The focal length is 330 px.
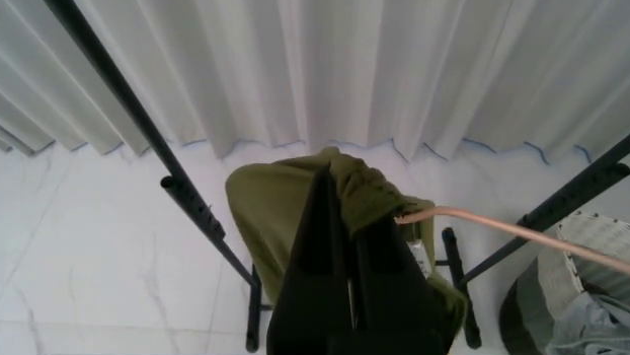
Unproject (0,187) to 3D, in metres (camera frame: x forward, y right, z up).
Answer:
(1.421, -1.394, -0.043)

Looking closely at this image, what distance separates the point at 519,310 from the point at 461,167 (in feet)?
2.061

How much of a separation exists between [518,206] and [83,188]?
1.825 m

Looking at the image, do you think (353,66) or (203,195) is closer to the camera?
(353,66)

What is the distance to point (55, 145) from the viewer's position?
1527 mm

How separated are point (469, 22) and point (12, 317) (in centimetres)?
180.6

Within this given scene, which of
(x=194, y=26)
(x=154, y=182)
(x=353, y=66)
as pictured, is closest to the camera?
(x=194, y=26)

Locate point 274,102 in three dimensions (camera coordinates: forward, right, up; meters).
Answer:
(1.270, -0.152, 0.288)

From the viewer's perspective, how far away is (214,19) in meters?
1.002

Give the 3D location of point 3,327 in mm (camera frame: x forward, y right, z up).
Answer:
(1134, -1102, -529)

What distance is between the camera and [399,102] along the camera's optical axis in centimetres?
126.3

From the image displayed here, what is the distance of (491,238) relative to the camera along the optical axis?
1.245 metres

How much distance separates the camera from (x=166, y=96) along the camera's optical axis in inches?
49.28

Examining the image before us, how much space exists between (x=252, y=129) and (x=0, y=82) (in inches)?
36.38

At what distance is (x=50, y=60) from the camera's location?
1.104m

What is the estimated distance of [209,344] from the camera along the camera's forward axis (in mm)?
1086

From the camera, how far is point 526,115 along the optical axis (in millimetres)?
1219

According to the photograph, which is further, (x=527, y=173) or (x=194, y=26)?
(x=527, y=173)

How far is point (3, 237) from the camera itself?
1301mm

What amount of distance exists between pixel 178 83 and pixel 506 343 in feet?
4.497

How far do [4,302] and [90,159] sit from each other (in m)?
0.632

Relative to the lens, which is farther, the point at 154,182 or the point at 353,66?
the point at 154,182

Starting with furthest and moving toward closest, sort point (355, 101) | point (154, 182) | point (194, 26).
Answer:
point (154, 182), point (355, 101), point (194, 26)
